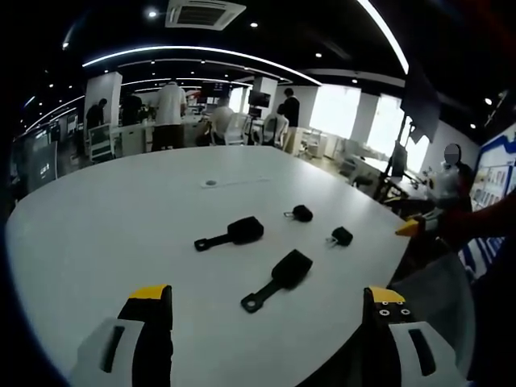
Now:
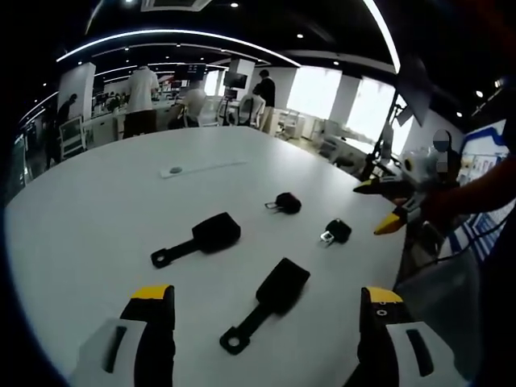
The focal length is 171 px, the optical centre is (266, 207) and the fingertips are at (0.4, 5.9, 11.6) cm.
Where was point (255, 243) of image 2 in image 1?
[274, 240]
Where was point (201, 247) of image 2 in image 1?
[233, 239]
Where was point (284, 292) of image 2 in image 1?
[292, 273]
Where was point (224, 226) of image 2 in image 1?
[251, 226]
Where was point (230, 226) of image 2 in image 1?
[256, 226]
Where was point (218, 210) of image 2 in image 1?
[247, 214]
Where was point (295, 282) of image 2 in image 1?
[301, 267]
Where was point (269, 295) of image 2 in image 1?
[281, 273]
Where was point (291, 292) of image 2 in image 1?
[298, 273]
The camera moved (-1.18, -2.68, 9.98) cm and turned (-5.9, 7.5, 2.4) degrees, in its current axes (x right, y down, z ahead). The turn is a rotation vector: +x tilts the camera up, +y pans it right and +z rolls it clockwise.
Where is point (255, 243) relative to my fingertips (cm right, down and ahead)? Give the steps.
Match in image 1: (274, 240)
Lens distortion: small
Without the rotation = (274, 240) rotated by (5.9, -7.5, -2.4) degrees = (253, 222)
Disparity in y = 222 - 243 = -21 px
Pixels from centre = 222 - 207 = 15 px
Depth = (focal length · move down - pixels from centre · move ahead) / disparity = (171 · (-2.68) - 15 · 9.98) / (-21) = (-458.28 - 149.7) / (-21) = -607.98 / (-21) = 29.0 cm
Right of the camera ≈ -1.9 cm
Down from the camera ≈ 6.3 cm
From the fingertips = (right, down, depth) - fingertips = (-1.9, 6.3, 29.0) - (0.4, 5.9, 11.6) = (-2.3, 0.4, 17.4) cm
Is that point where the fingertips would close? no
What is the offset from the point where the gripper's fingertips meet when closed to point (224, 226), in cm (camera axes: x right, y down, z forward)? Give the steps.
Match in image 1: (251, 226)
Lens distortion: too large to triangulate
Depth by eye ≈ 27.3 cm
Right of the camera ≈ -6.8 cm
Down from the camera ≈ 3.2 cm
From the fingertips = (right, down, depth) - fingertips = (-6.8, 3.2, 27.3) - (0.4, 5.9, 11.6) = (-7.2, -2.7, 15.7) cm
Is that point where the fingertips would close? no
